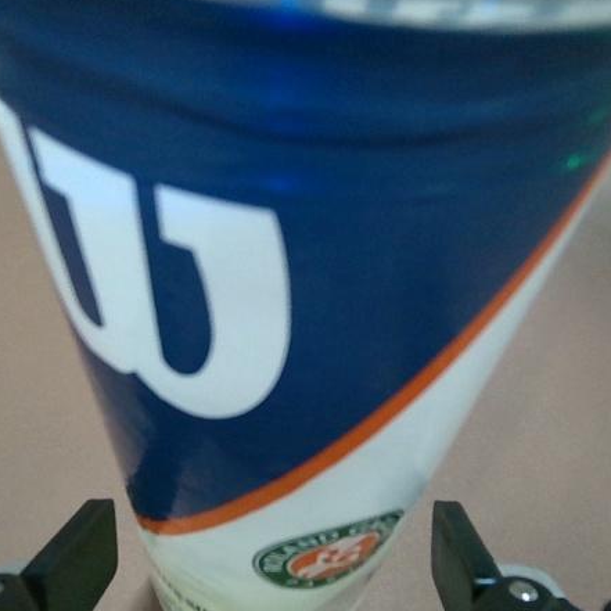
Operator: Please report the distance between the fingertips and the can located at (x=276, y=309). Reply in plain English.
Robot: roughly 0.106 meters
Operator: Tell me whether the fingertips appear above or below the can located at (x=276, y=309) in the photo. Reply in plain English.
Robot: The fingertips appear below the can located at (x=276, y=309) in the photo.
